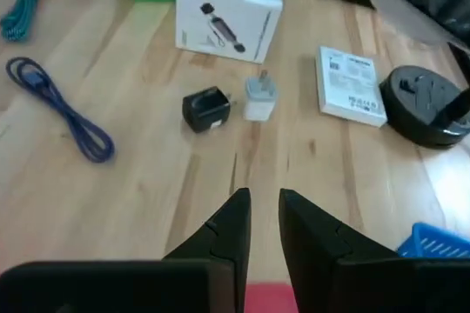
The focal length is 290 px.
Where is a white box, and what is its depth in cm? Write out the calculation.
Position in the image: (225, 27)
Edges: (176, 31), (273, 31)
Size in pixels = 273 - 176 = 97 px
Actual size ~ 11.7 cm
Depth = focal length * actual size / size in pixels = 290 * 11.7 / 97 = 35.0 cm
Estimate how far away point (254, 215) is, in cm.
25.9
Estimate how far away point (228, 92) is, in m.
0.338
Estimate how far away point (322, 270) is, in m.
0.067
